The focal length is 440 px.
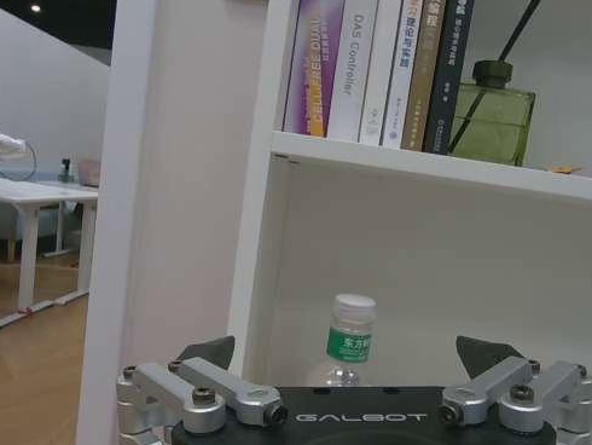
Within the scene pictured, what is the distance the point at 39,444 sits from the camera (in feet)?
4.854

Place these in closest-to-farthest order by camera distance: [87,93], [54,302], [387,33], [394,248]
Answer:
[387,33], [394,248], [54,302], [87,93]

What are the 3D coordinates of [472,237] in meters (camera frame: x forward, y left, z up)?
(0.558, -0.230, -0.020)

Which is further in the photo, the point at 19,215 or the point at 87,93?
the point at 87,93

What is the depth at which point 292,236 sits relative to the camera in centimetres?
57.0

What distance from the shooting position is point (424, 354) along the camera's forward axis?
1.887 feet

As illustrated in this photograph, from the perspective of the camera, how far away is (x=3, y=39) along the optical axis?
349.9 centimetres

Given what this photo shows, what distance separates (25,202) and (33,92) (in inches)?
74.48

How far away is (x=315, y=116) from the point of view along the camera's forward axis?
0.401 m

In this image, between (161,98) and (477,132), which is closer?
(477,132)

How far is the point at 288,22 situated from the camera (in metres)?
0.347

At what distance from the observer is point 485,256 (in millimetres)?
559

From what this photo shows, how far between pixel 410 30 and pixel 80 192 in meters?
3.121

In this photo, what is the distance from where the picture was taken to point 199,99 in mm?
571

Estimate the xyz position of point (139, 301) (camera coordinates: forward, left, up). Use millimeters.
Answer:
(604, 214, -109)

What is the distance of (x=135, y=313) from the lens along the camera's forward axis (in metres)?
0.606

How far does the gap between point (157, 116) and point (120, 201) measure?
0.122m

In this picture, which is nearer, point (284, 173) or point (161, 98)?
point (284, 173)

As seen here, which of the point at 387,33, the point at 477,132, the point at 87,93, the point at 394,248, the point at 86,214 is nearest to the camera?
the point at 387,33

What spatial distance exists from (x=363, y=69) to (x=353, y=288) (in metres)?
0.288

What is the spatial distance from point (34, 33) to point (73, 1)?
1.167 m

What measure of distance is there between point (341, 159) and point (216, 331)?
1.138 ft

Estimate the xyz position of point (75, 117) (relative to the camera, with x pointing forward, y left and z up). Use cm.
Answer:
(424.5, 211.5, 100.4)
